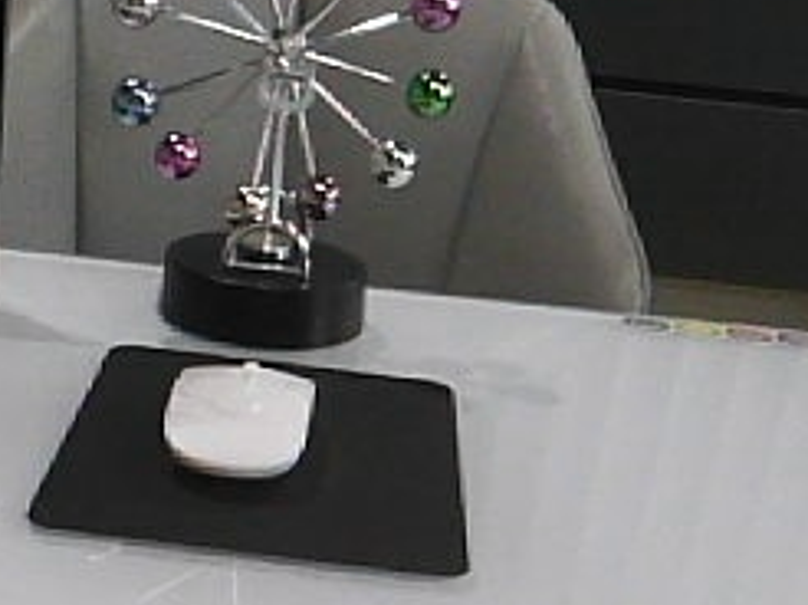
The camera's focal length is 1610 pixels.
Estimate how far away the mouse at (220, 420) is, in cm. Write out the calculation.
Real span ≈ 5.8 cm
Opposite edges: (165, 420), (310, 420)
Apparent span = 310 − 165 = 145 px
Distance from the camera = focal length × real span ÷ apparent span = 1610 × 5.8 ÷ 145 = 64.4 cm
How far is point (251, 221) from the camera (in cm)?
80.8
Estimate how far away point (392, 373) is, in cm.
78.1
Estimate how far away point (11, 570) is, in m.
0.559
